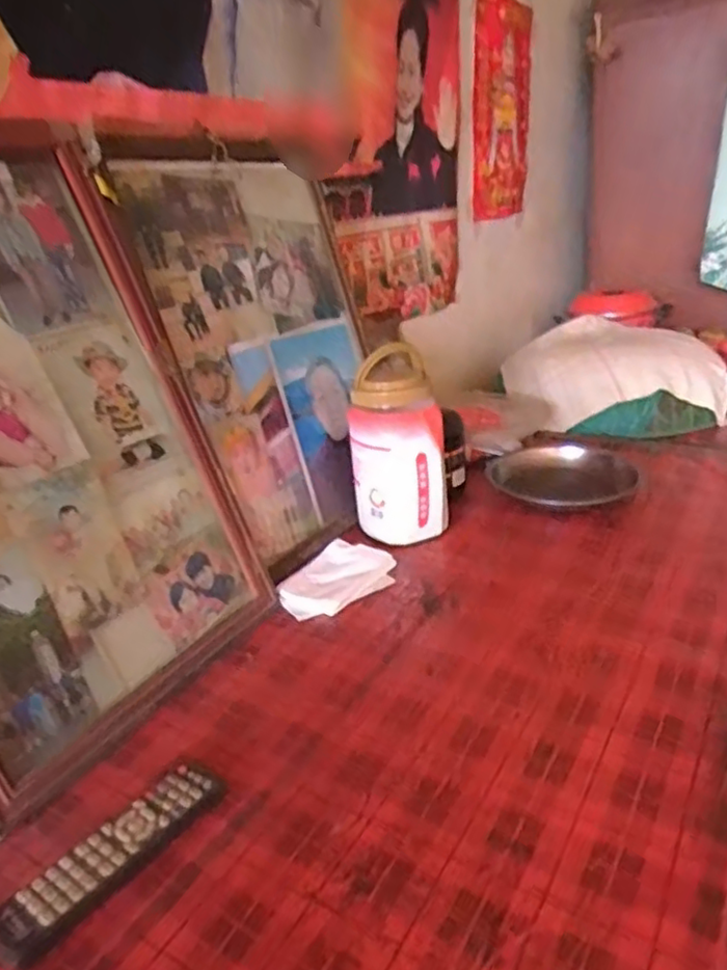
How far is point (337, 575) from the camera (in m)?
0.870
